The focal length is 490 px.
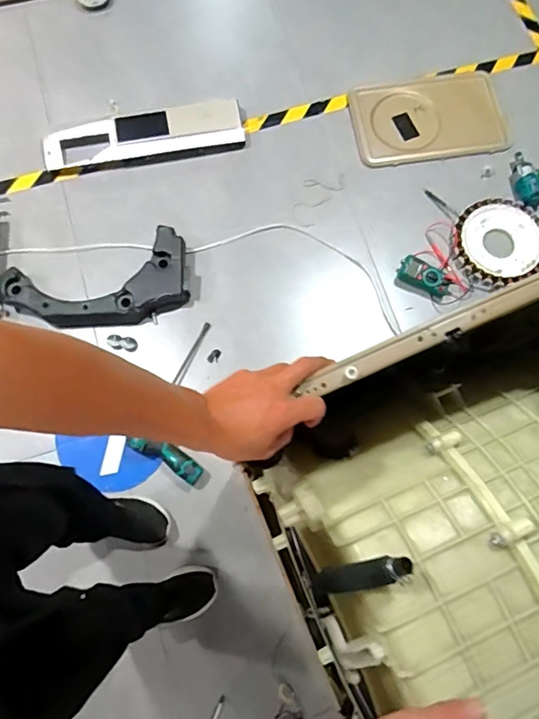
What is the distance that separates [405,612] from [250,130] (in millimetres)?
1357

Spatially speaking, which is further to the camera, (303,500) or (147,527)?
(147,527)

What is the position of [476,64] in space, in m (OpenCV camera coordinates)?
(0.621, -0.886, 1.460)

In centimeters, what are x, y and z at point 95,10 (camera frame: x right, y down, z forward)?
(-55.3, -111.0, 154.9)

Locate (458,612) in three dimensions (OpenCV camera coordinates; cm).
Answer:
(17.7, 23.7, 45.5)

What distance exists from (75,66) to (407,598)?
68.60 inches

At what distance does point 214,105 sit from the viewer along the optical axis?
137.2 cm

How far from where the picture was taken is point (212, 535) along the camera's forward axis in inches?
46.69

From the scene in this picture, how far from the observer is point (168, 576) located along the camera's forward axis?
1.14 metres

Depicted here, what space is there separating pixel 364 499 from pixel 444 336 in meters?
0.19

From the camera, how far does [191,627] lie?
1.14 m

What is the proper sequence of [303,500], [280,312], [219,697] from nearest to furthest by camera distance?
1. [303,500]
2. [219,697]
3. [280,312]

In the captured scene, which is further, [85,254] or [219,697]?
[85,254]

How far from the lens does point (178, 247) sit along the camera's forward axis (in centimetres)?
129.4

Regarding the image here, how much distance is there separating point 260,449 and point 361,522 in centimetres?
15.5

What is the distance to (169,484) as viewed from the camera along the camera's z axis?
3.928ft

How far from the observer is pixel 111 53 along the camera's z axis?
1.55 m

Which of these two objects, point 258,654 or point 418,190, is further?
point 418,190

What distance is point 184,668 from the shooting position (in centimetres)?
111.5

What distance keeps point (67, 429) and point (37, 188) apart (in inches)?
52.55

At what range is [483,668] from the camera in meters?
0.44

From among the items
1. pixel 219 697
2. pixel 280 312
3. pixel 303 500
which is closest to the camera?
pixel 303 500

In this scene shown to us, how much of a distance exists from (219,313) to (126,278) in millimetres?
273
